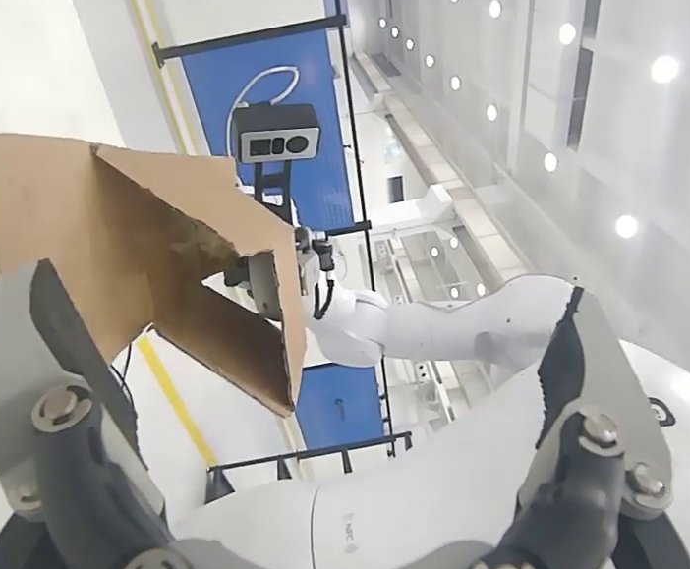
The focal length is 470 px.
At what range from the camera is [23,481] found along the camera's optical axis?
7.5cm

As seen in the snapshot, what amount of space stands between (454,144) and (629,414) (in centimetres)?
781.0

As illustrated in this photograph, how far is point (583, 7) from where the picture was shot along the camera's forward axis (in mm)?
4741

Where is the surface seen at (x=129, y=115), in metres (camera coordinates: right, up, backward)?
(-1.075, 0.842, -2.278)

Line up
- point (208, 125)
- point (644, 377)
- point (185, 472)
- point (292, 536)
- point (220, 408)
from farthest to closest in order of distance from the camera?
point (208, 125), point (220, 408), point (185, 472), point (292, 536), point (644, 377)

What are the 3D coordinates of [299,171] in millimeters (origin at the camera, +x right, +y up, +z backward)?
(-331, 817, -3383)

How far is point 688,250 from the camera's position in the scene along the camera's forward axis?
4363 millimetres

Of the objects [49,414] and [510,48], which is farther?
[510,48]

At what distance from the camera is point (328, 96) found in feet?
10.114

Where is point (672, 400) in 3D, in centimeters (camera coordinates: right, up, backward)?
(29.2, -10.3, -41.5)

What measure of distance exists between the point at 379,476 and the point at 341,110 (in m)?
3.093

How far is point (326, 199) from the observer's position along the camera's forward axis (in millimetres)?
3547

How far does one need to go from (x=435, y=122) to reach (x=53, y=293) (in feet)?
26.746

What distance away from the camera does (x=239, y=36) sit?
2.800 metres

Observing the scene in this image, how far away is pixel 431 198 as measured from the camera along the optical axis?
274.31 inches

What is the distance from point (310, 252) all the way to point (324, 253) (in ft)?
0.049

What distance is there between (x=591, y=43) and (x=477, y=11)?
194.4 cm

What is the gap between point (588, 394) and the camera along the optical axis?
92 mm

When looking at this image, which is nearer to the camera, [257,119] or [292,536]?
[257,119]

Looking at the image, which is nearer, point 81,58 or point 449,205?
point 81,58

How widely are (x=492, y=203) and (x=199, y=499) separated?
5.766 metres

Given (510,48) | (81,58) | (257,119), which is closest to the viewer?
(257,119)

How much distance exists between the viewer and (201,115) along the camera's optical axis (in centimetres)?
310.8
